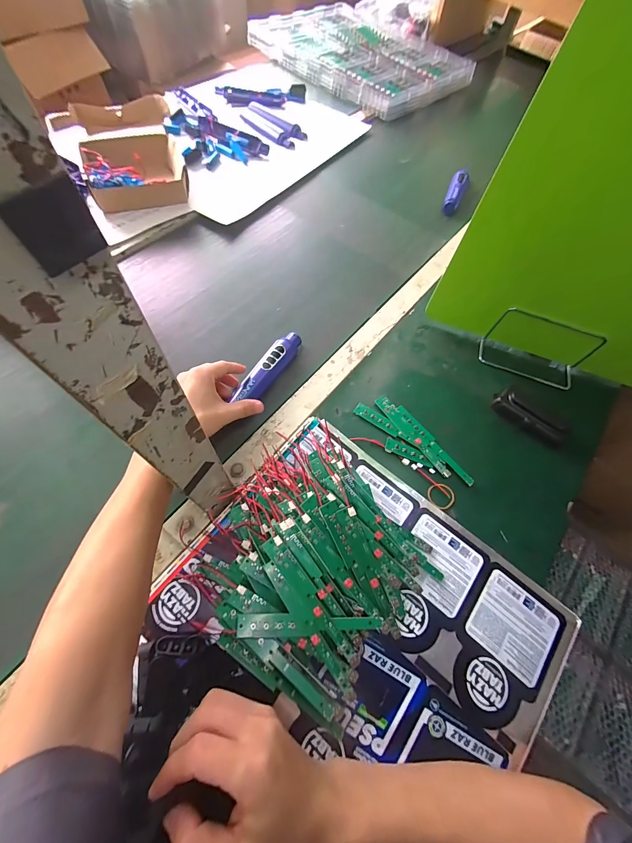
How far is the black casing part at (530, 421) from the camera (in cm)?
46.5
